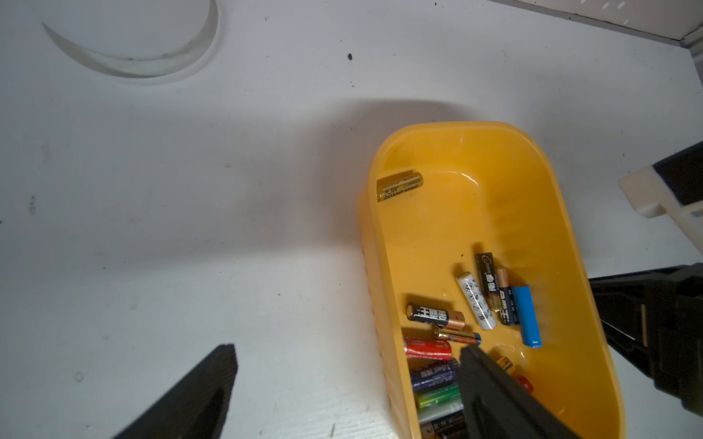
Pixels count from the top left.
1. Is the blue battery seen at 521,290 still farther away than 43 millimetres along the line the tool tip is pointing? Write 1 for yes and 0 for no.
1
2. What side-to-side motion aligns the claw with the blue battery seen at 521,290? In millimeters, please. A rough figure will do.
154 to the right
